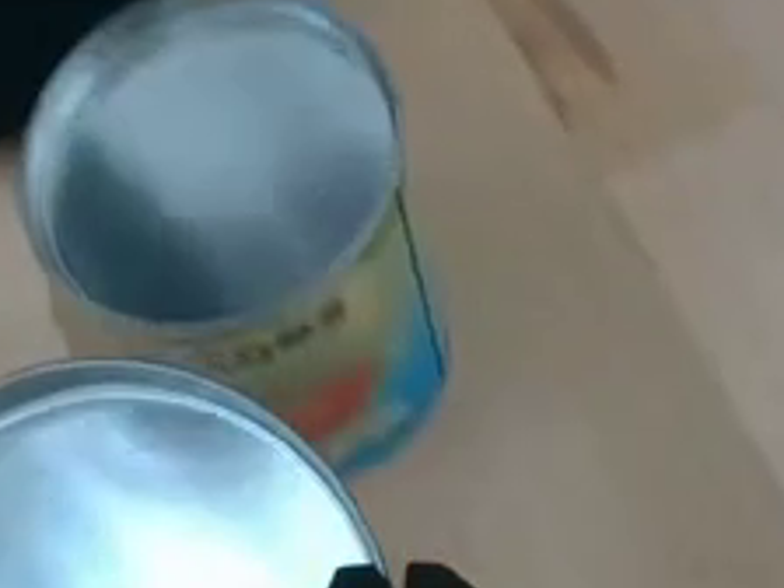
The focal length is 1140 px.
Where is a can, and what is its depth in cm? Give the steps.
Location: (215, 152)
Endpoints: (52, 273), (405, 201)
Span in pixels = sqrt((405 - 52)^2 + (273 - 201)^2) = 360 px
True span: about 6.2 cm
Depth = focal length * true span / span in pixels = 1140 * 6.2 / 360 = 19.6 cm
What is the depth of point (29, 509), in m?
0.130
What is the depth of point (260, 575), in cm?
12.7
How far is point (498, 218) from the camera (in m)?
0.286
